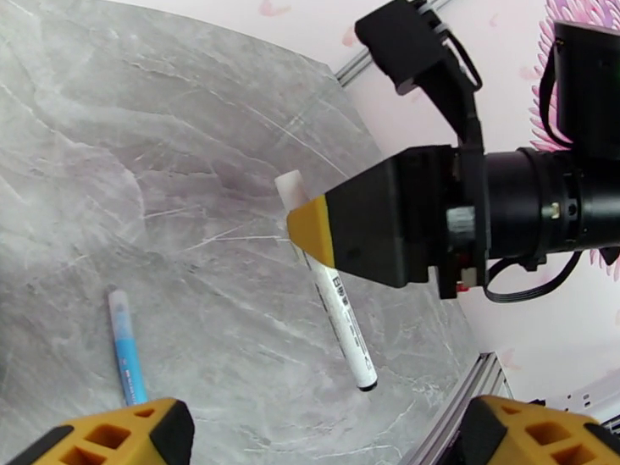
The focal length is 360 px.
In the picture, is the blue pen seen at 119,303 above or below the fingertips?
above

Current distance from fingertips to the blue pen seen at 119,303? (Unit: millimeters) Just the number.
202

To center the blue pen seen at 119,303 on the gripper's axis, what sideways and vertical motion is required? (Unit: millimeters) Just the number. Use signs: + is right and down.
(-155, 54)

